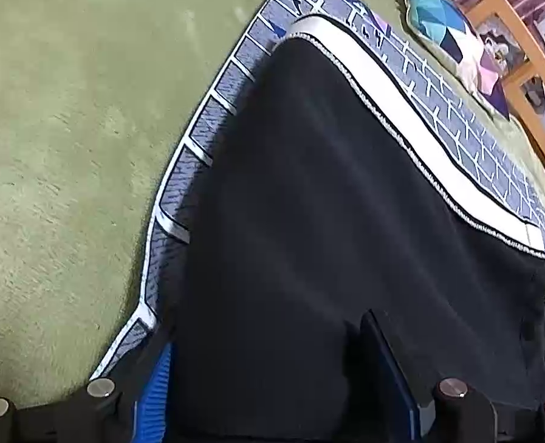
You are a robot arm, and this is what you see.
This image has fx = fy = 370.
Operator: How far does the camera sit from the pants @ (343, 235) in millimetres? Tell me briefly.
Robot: Close to 155 millimetres.
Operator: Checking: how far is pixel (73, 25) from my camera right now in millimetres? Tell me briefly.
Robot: Approximately 144 millimetres.
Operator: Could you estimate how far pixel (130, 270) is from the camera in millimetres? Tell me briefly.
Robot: Roughly 111 millimetres.
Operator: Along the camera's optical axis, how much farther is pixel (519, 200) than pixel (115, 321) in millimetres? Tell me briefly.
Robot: About 405 millimetres further away.
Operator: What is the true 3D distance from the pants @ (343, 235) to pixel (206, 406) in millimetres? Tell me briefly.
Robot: Close to 91 millimetres.
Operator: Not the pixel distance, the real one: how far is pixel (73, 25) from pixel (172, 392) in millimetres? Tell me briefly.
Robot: It comes to 166 millimetres.
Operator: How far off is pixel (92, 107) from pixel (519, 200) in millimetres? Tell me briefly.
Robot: Roughly 597 millimetres in a straight line.
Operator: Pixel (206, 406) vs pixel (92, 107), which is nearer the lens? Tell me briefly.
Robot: pixel (206, 406)
